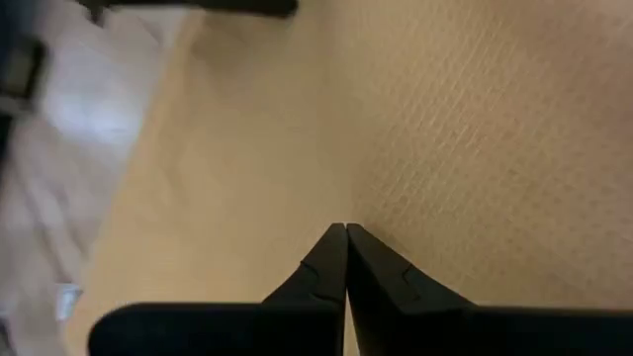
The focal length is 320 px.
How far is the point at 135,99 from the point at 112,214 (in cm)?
9.0

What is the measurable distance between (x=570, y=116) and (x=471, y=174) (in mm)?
32

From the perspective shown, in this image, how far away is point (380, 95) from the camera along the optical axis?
0.126m

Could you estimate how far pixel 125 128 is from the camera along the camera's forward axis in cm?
23.1

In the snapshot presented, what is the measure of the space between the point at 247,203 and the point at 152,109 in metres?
0.104

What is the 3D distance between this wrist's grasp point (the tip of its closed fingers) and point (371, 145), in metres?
0.039

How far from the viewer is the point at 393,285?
65mm

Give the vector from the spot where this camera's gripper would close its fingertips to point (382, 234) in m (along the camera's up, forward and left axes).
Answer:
(-0.003, 0.017, -0.015)

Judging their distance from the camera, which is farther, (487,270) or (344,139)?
(344,139)

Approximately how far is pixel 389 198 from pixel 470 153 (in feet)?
0.108

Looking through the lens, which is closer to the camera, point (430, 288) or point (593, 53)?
point (430, 288)

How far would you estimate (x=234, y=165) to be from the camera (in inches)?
6.68

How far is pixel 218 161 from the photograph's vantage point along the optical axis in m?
0.177

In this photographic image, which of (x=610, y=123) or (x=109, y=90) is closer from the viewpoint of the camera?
(x=610, y=123)

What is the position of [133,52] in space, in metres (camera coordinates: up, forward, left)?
(0.089, 0.223, 0.129)

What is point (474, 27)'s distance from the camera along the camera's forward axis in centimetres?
10.7

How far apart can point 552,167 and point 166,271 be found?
0.691 feet

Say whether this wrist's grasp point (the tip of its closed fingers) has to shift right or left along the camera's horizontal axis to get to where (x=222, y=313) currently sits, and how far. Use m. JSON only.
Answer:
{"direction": "left", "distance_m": 0.021}

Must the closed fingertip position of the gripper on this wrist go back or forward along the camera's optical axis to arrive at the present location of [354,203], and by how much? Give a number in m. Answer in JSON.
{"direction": "forward", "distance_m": 0.023}

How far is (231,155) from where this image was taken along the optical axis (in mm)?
171

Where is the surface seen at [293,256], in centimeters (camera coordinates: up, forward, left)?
(-3.6, 15.0, 1.1)

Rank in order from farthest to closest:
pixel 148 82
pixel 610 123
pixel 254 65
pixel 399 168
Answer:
1. pixel 148 82
2. pixel 254 65
3. pixel 399 168
4. pixel 610 123

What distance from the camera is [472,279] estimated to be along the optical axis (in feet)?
0.358

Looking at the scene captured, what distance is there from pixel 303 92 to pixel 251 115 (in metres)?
0.032

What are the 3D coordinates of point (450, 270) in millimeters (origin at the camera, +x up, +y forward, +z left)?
(-32, 113, -47)

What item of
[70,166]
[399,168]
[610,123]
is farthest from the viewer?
[70,166]

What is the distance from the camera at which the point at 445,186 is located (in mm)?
113
